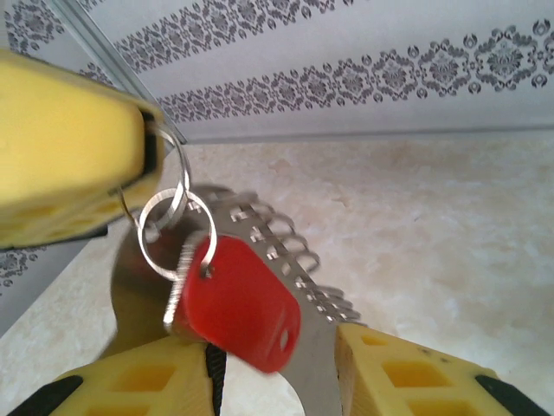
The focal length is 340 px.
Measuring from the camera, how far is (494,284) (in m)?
0.28

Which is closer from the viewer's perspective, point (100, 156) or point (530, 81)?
point (100, 156)

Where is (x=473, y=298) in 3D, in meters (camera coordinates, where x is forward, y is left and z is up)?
(0.280, -0.163, -0.072)

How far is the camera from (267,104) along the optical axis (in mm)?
595

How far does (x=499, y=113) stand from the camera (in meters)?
0.40

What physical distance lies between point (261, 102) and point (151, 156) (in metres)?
0.56

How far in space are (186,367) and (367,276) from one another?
0.30 metres

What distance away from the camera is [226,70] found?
58.5 cm

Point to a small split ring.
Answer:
(177,229)

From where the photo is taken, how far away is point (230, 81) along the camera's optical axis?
599 mm

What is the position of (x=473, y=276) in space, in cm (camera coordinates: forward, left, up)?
(29.2, -17.0, -5.6)

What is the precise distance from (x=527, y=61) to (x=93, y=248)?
2.389ft

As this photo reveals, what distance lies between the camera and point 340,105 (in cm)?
51.2

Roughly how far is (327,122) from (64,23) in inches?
21.65

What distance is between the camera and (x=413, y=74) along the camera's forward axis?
0.41 metres

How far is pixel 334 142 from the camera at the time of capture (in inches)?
20.41

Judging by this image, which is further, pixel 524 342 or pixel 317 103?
pixel 317 103

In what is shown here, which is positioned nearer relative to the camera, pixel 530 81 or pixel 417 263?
pixel 417 263
